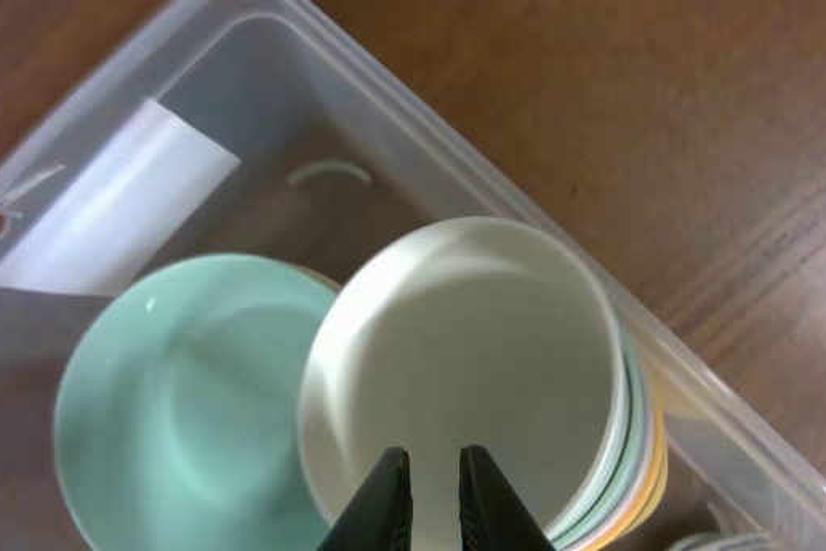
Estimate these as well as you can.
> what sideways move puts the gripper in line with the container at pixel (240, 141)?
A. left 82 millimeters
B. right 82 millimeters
A
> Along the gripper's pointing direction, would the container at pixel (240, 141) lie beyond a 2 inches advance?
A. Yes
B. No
A
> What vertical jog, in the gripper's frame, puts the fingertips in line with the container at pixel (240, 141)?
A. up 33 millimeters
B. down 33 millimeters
A
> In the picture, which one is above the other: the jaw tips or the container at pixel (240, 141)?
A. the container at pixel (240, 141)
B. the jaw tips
A
